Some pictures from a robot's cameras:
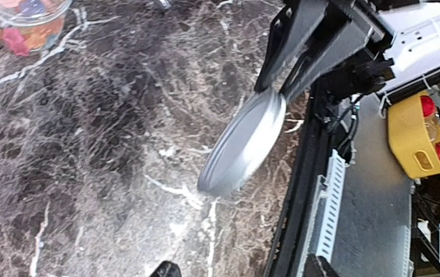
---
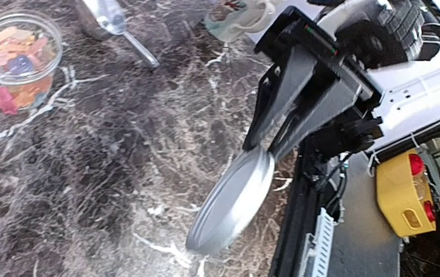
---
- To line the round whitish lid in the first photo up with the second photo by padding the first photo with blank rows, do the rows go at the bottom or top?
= top
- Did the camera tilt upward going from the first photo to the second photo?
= yes
